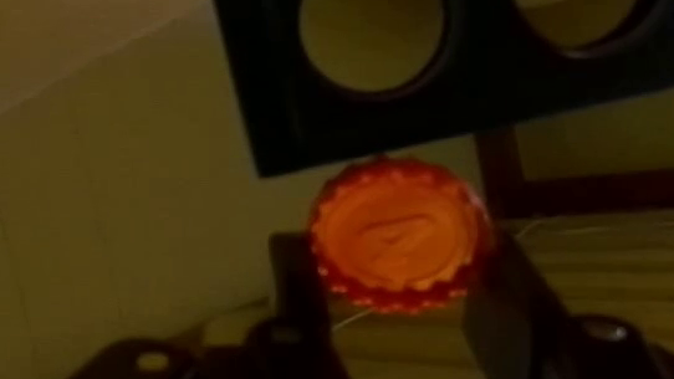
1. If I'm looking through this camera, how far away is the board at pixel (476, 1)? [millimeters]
150mm
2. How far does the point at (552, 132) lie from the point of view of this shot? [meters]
2.031m
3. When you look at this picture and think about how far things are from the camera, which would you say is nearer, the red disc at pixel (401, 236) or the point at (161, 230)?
The red disc at pixel (401, 236)
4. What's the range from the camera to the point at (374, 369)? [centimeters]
127.3cm
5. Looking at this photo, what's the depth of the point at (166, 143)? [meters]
1.549m
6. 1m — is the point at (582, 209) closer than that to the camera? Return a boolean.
False
